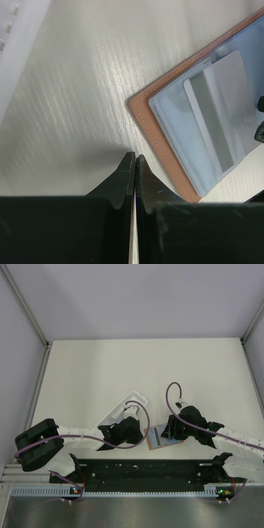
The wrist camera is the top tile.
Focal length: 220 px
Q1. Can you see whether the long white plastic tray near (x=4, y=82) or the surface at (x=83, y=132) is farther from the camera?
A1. the surface at (x=83, y=132)

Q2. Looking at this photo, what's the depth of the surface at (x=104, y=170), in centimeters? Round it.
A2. 15 centimeters

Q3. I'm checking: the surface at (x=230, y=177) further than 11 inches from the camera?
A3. no

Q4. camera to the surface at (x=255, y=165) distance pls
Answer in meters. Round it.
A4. 0.21 meters

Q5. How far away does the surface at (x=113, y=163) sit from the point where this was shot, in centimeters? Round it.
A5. 15 centimeters

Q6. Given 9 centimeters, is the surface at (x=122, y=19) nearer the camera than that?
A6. no

